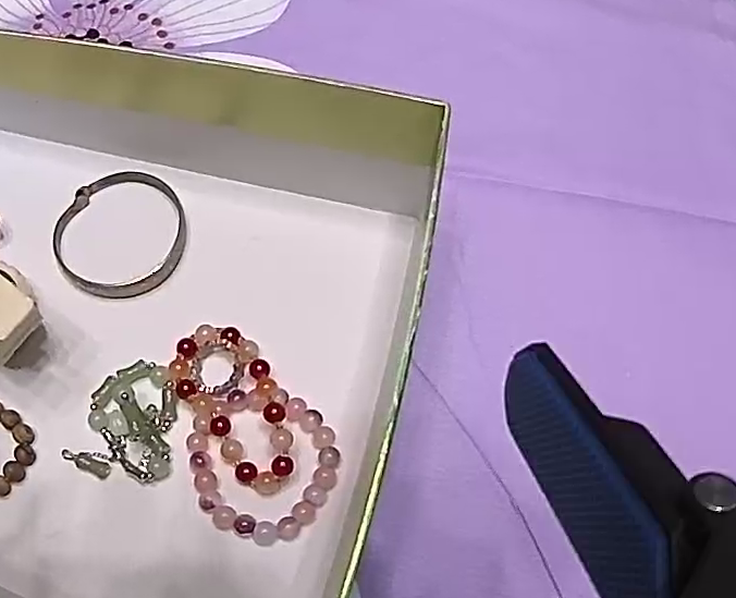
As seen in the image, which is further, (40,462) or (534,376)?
(40,462)

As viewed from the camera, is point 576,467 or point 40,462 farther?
point 40,462

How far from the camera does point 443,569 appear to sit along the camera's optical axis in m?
0.232

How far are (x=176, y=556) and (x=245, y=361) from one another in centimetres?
7.9

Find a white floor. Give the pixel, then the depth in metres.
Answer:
(314, 271), 0.278 metres

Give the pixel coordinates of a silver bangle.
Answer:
(119,248)

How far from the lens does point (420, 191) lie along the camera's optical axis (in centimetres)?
27.5

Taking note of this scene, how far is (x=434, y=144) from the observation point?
0.247 metres

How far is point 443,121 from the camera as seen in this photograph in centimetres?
22.8

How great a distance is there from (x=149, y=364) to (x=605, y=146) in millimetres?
244

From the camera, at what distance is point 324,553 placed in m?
0.227

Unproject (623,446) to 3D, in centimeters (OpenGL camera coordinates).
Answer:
(3.8, -2.3, -9.3)

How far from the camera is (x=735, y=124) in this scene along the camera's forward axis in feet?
1.137

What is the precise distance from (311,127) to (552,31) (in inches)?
7.76

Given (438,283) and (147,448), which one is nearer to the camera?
(147,448)

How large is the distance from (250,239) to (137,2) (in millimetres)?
181

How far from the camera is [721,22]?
0.391 m

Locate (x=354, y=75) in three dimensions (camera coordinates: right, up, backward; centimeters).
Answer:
(-0.5, 11.5, -33.6)

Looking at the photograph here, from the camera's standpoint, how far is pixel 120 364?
0.251m
